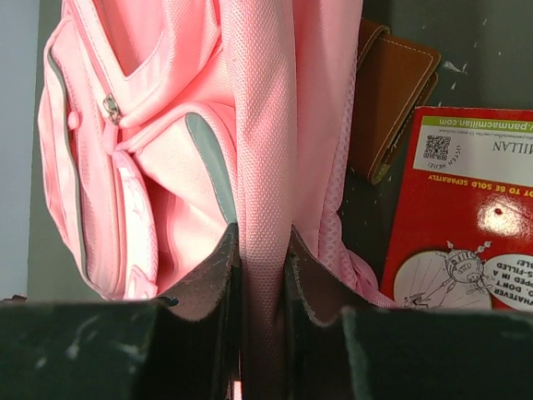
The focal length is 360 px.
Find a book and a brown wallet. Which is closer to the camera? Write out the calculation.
Book: pixel (481, 238), depth ≈ 16.6 cm
Brown wallet: pixel (397, 76), depth ≈ 20.3 cm
Compare the depths: 16.6 < 20.3
Closer to the camera: book
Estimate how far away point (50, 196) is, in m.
0.337
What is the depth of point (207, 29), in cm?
15.5
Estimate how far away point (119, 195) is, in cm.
24.3
